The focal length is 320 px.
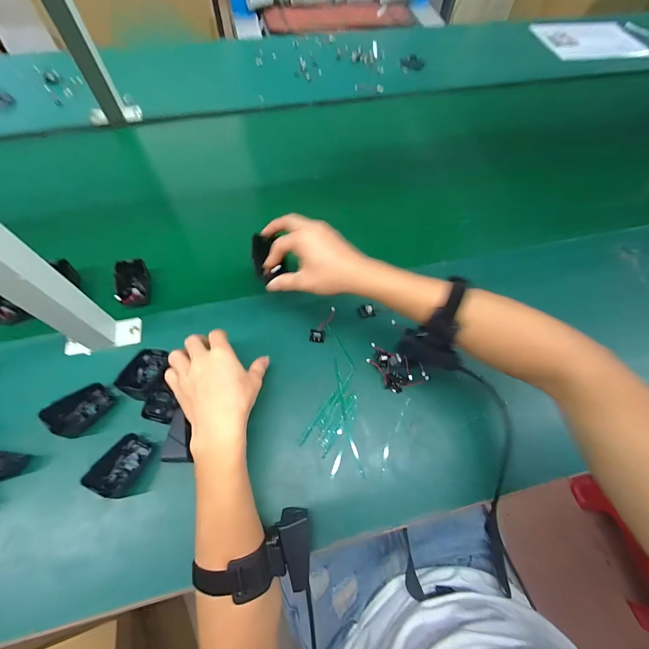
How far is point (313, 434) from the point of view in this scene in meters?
0.41

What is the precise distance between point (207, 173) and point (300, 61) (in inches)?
15.30

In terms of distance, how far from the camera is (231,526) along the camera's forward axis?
29.8 cm

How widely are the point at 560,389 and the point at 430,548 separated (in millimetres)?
322

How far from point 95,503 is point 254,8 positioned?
160.8 cm

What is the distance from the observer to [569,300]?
2.196 feet

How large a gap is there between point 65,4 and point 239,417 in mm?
761

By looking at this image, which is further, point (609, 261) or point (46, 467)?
point (609, 261)

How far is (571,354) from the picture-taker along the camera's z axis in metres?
0.28

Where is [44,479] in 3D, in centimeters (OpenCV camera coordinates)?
(-34.1, 18.8, 38.9)

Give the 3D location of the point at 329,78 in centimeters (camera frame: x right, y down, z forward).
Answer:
(1.3, -62.3, 81.1)

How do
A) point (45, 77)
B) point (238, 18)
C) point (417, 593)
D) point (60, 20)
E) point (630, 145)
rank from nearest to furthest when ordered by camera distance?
point (417, 593) → point (60, 20) → point (45, 77) → point (630, 145) → point (238, 18)

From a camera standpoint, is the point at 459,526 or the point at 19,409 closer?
the point at 19,409

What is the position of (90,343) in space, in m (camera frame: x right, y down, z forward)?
(-0.332, 0.027, 0.454)

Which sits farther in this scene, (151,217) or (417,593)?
(151,217)

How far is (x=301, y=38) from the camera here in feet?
2.96

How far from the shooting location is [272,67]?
832 mm

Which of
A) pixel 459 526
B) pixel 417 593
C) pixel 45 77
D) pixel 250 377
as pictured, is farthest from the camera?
pixel 45 77

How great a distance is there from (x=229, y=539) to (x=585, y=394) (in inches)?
13.28

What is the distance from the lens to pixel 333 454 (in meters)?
0.40

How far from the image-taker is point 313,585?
1.529 ft

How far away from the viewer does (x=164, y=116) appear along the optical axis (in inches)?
29.58

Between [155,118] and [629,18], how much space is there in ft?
4.74
